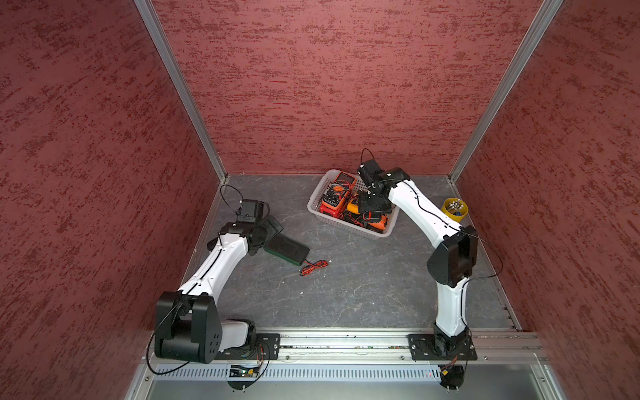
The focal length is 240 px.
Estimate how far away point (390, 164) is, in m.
1.22
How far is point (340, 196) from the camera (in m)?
0.97
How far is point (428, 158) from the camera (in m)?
1.19
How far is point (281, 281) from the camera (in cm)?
88.9
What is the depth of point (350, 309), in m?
0.83
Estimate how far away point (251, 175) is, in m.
1.23
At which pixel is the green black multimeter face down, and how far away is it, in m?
(295, 252), 0.928 m
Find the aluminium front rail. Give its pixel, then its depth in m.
(297, 346), 0.767 m
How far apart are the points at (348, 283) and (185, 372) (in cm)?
56.2
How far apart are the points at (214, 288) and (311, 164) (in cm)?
84.6
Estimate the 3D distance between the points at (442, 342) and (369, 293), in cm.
27.0
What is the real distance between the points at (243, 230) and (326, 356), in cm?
48.0
